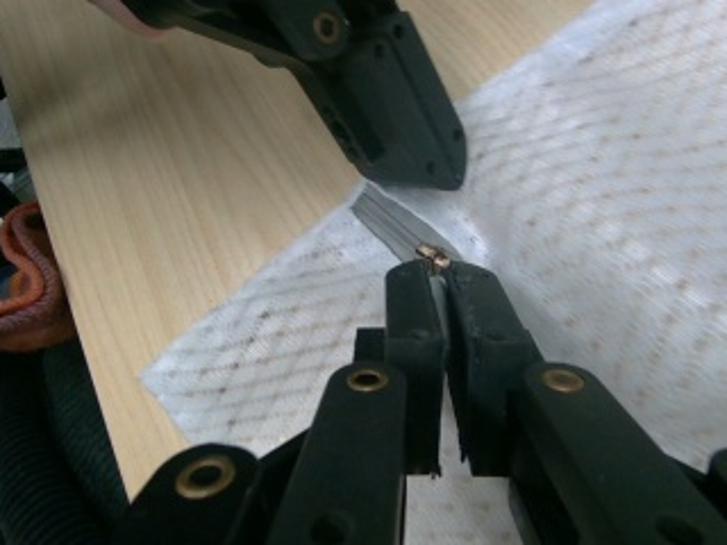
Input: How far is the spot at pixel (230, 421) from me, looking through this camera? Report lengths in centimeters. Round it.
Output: 13 cm
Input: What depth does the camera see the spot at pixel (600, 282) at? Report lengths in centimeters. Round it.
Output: 11 cm
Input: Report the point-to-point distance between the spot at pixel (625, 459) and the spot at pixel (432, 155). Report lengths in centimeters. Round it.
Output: 8 cm
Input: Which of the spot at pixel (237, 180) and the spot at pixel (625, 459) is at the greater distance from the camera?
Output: The spot at pixel (237, 180)
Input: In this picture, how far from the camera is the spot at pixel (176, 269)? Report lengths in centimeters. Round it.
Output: 15 cm
